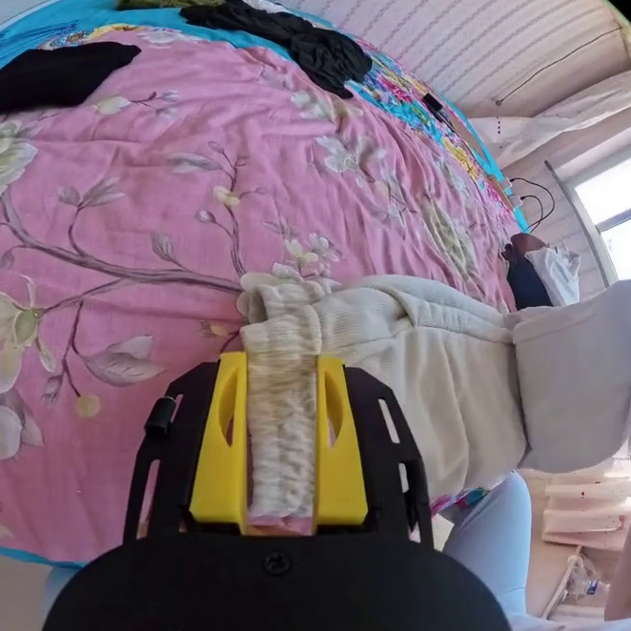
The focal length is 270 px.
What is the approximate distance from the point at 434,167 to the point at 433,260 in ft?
1.013

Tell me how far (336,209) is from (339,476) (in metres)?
0.323

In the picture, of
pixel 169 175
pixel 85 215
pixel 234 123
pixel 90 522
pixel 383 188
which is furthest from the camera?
pixel 383 188

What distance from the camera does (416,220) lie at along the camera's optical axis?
449mm

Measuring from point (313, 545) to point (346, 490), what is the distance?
0.021m

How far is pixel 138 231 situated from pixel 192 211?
0.052 meters

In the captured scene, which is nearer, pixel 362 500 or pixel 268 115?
pixel 362 500

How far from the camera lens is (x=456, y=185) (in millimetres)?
601

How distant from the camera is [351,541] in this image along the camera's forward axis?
4.5 cm

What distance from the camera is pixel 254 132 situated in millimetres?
304

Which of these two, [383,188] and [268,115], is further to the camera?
[383,188]

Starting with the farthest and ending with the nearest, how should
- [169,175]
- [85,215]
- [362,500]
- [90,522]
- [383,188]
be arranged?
[383,188], [169,175], [85,215], [90,522], [362,500]

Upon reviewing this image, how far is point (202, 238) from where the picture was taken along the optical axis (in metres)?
0.214

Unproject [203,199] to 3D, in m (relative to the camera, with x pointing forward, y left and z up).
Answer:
(0.228, 0.102, 0.112)

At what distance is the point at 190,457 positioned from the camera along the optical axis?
0.210 feet

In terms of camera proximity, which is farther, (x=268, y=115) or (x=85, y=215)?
(x=268, y=115)

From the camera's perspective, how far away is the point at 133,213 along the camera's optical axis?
0.621 ft

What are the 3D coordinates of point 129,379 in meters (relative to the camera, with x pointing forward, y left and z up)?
(0.158, 0.133, -0.043)

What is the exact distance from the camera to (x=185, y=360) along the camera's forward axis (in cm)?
18.6

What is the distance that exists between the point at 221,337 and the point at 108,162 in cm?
22.1

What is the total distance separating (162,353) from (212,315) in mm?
50

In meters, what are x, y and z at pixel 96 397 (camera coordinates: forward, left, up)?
(0.140, 0.151, -0.053)

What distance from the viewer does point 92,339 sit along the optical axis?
14.9cm
